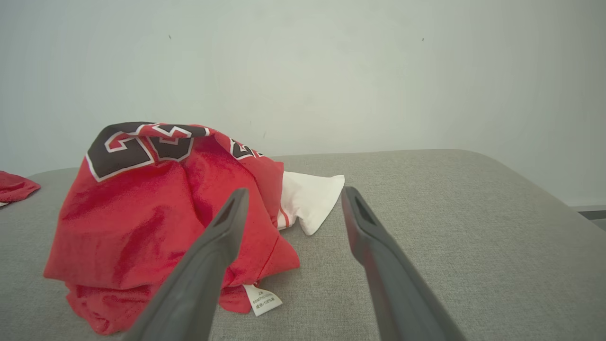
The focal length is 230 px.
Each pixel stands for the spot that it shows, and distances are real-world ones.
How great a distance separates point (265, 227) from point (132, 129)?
0.449 ft

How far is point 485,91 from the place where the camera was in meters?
0.548

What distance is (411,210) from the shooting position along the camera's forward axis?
0.949ft

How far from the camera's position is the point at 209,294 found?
2.68 inches

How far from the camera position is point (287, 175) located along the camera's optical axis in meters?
0.372

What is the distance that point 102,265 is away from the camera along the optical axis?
0.171 metres

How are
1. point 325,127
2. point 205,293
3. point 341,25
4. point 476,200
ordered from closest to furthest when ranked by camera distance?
1. point 205,293
2. point 476,200
3. point 341,25
4. point 325,127

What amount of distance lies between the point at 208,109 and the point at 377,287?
635mm

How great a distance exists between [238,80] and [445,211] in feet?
1.713

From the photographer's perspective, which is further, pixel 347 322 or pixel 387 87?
pixel 387 87

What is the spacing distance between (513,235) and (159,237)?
0.352 meters

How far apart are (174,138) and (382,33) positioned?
1.677ft

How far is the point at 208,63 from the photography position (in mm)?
543

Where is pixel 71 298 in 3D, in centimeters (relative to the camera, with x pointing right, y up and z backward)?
(-21.0, -9.9, -19.6)

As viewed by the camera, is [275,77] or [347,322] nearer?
[347,322]

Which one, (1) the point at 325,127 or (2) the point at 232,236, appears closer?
(2) the point at 232,236

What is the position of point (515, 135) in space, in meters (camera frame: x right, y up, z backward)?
(0.560, 0.141, -0.594)

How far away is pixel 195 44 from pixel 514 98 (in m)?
0.781

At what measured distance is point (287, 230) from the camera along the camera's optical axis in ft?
0.880

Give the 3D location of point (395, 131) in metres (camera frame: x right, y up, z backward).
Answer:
(0.237, 0.149, -0.604)

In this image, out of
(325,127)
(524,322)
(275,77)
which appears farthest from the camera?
(325,127)

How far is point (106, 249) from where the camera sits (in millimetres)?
169

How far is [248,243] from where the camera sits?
0.603 feet
